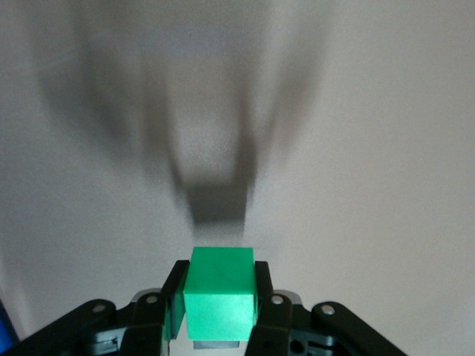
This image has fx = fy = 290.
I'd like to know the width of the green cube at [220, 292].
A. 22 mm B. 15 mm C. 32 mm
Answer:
C. 32 mm
